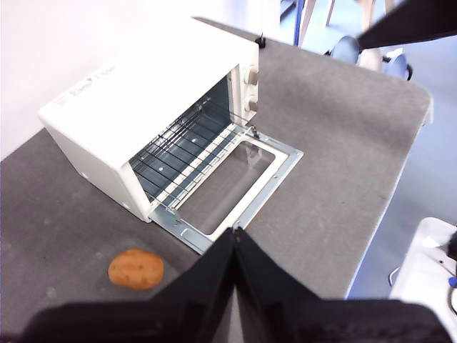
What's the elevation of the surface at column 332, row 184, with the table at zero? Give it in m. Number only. 0.000
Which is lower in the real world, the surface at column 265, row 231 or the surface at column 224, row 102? surface at column 265, row 231
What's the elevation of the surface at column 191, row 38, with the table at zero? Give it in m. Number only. 0.206
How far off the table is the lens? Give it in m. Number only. 0.564
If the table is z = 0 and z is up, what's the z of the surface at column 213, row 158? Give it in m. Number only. 0.034
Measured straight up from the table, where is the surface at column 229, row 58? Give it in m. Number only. 0.205
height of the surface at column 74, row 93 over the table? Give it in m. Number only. 0.205
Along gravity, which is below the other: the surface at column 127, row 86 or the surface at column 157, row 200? surface at column 157, row 200
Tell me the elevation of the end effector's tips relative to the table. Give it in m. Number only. 0.447
